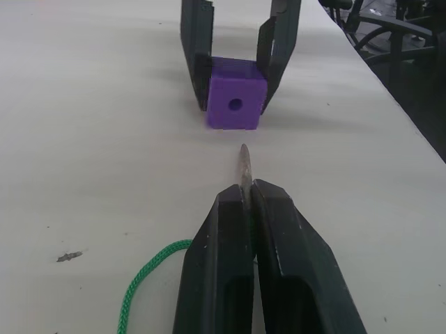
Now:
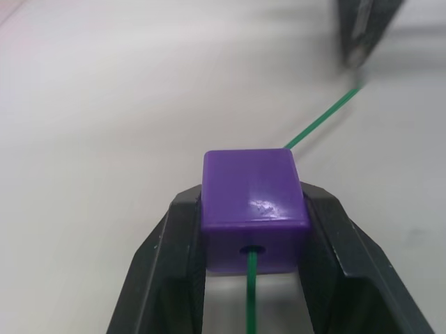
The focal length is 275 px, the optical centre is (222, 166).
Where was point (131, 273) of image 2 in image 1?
on the gripper
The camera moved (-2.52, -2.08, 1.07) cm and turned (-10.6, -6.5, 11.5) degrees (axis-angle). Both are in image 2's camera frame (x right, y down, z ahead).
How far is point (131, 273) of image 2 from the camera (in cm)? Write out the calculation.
In image 1: it moves with the camera, so can't triangulate
Depth by eye ≈ 6.1 cm
